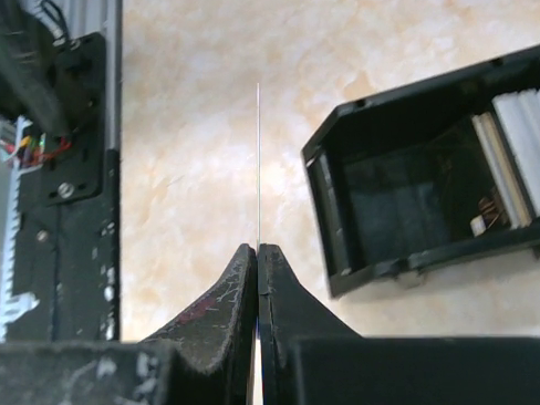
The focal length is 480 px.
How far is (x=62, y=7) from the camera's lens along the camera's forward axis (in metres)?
0.576

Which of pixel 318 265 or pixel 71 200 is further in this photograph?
pixel 71 200

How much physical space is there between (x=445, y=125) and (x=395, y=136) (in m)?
0.037

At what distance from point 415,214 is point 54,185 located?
0.351 metres

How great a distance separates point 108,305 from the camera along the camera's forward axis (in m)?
0.430

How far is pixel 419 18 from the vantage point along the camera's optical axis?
0.414 m

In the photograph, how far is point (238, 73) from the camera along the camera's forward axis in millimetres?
462

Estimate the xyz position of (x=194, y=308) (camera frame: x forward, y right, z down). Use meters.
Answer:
(0.096, -0.015, 0.021)

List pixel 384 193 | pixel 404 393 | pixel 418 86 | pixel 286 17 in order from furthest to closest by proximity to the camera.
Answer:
pixel 286 17 → pixel 384 193 → pixel 418 86 → pixel 404 393

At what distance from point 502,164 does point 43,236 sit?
1.352 ft

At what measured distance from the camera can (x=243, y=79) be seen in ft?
1.503

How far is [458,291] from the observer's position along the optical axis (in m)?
0.339

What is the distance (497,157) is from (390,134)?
77mm

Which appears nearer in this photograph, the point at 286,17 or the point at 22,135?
the point at 286,17

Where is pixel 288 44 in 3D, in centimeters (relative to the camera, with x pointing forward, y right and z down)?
(45.3, 1.7, -15.1)

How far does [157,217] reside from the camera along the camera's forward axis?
0.443m

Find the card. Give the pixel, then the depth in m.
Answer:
(258, 163), 0.418 m

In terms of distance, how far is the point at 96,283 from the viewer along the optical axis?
1.447ft
